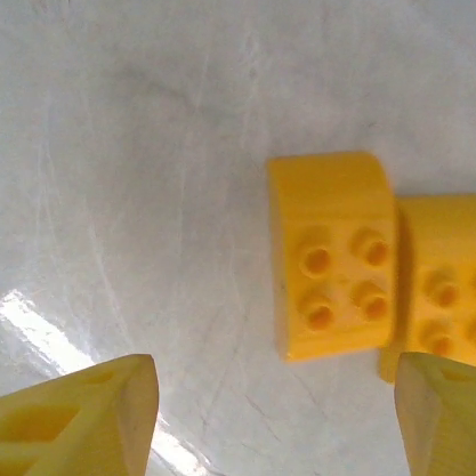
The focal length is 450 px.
Q1. Suppose the yellow brick @ (452, 243) gets carried past the yellow-orange plastic brick @ (332, 201) to its far side. Would it go right or left across the image?
A. left
B. right
A1. A

Q2. Knock the yellow brick @ (452, 243) into the yellow-orange plastic brick @ (332, 201): which way does the yellow-orange plastic brick @ (332, 201) go on camera, left or right?
A. left
B. right
A2. A

